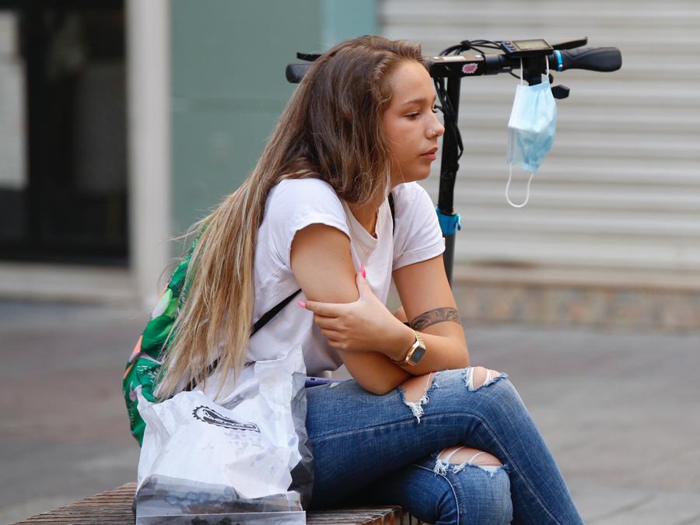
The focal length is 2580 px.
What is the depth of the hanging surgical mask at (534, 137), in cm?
617.6
